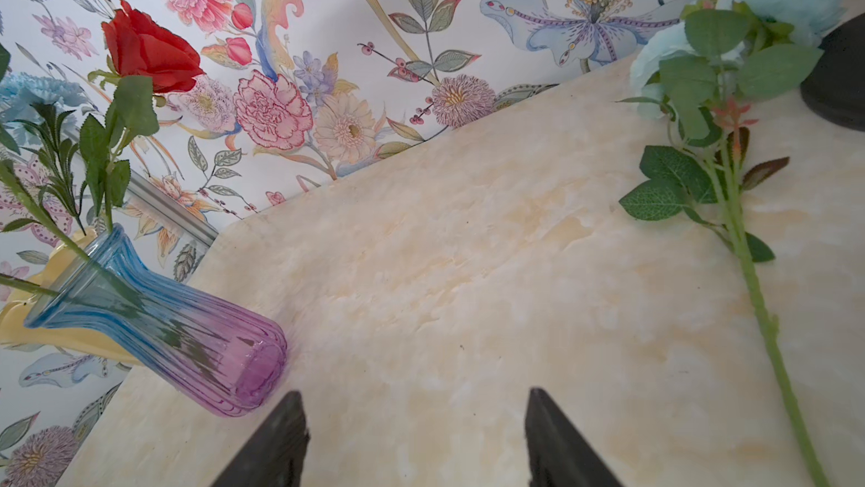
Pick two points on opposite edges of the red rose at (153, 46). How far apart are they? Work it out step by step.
Real size: about 4.0 cm
Opposite edges: (134, 74), (165, 29)
Apparent size = sqrt((165 - 134)^2 + (74 - 29)^2) = 55 px
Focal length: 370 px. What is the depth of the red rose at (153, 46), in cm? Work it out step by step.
Distance = focal length * real size / apparent size = 370 * 4.0 / 55 = 26.9 cm
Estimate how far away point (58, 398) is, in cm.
67.7
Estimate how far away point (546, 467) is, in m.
0.091
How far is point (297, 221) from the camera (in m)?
0.667
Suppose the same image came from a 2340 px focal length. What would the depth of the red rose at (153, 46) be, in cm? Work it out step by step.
Distance = focal length * real size / apparent size = 2340 * 4.0 / 55 = 170.2 cm
